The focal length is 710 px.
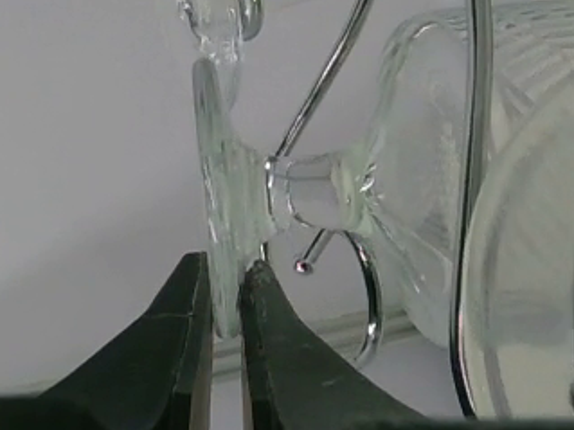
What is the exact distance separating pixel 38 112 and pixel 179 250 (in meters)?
0.20

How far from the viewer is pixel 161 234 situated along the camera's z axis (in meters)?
0.67

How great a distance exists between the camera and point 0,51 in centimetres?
51.0

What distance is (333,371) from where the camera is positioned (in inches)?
3.47

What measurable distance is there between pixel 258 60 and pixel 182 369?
52.2 centimetres

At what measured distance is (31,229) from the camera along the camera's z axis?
2.023 ft

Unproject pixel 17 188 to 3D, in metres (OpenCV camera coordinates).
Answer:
(-0.233, -0.023, 0.586)

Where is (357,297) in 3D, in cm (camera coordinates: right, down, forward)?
(7.8, 9.4, 81.8)

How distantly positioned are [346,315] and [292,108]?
0.30 meters

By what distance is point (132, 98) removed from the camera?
57.2cm

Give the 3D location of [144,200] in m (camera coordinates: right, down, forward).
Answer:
(-0.131, -0.013, 0.639)

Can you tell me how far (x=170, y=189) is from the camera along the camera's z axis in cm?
64.1

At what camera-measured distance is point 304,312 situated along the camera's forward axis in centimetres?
80.6

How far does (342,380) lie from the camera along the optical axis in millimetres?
85

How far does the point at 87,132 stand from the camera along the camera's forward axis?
57.7cm
